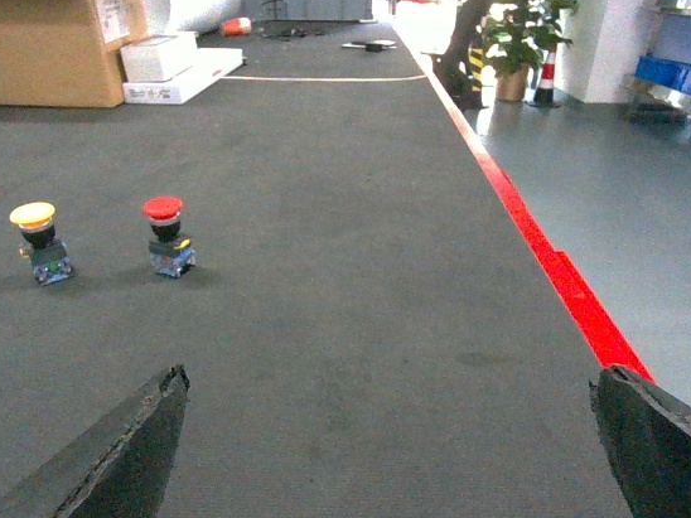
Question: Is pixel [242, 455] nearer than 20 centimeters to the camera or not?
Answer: no

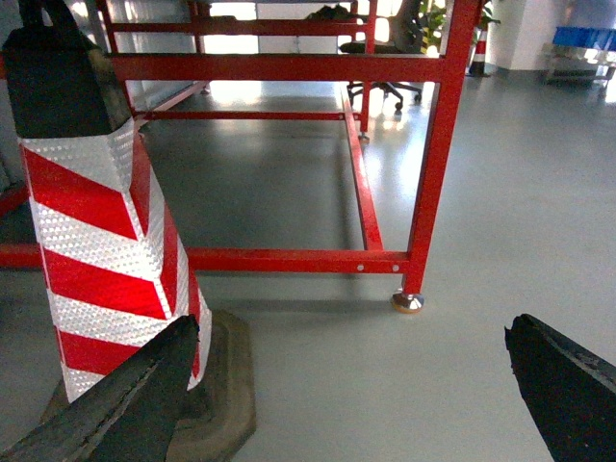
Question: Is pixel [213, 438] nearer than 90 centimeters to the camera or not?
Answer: yes

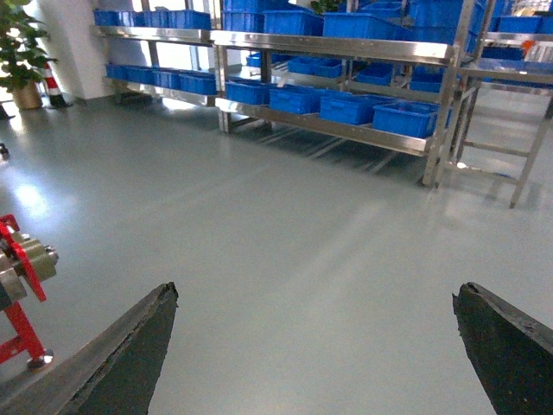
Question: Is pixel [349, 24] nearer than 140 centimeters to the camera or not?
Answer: no

